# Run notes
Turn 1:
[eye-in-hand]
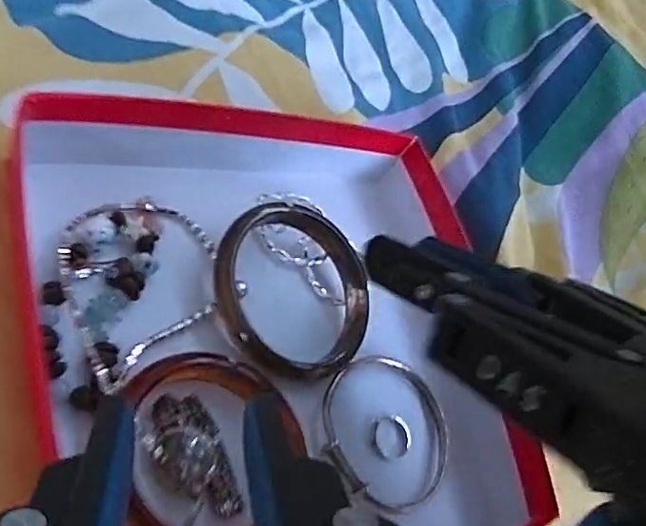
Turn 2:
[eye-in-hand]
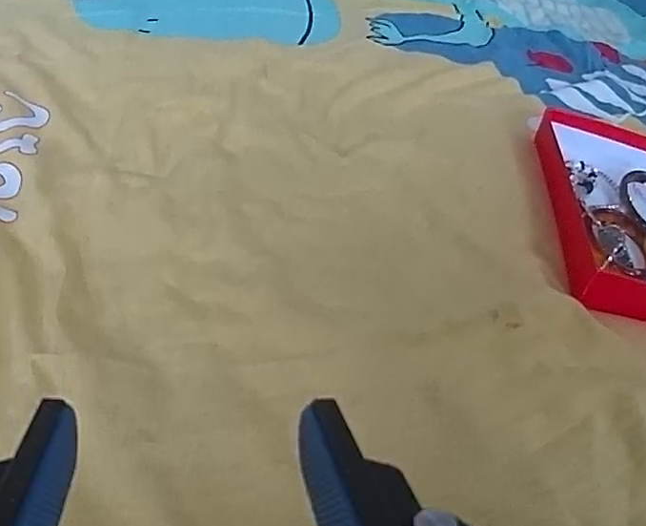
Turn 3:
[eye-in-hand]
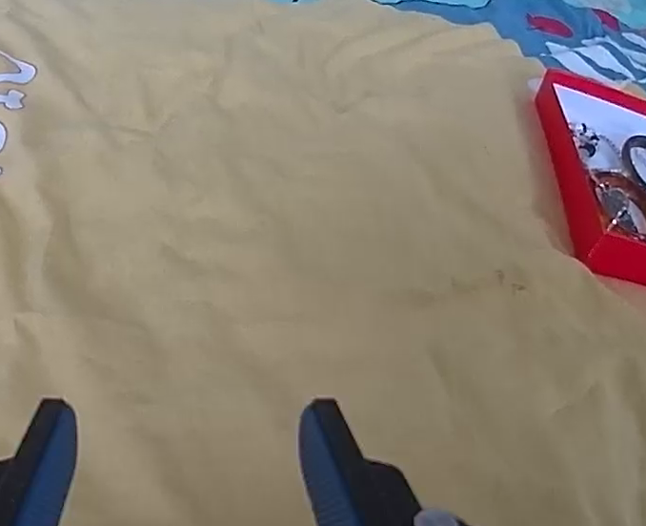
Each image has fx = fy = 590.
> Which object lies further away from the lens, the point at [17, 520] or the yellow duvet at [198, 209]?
yellow duvet at [198, 209]
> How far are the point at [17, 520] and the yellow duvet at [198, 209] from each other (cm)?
28.5
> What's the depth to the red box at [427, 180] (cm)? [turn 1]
30.4
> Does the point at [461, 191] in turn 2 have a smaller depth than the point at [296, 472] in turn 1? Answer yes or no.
No.
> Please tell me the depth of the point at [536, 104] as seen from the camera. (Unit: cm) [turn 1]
45.7
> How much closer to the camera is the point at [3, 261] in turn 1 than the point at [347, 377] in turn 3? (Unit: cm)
10.0
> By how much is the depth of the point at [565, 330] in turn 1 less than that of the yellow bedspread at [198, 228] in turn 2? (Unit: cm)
22.5
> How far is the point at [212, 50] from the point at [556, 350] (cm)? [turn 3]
35.8
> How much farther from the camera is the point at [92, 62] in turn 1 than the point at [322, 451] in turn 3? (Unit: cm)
15.4
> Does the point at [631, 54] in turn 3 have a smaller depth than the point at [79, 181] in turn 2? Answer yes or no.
No.
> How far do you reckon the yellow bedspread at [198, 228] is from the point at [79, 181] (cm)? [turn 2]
9.9
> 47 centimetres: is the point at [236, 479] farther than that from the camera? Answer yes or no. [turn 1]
No.
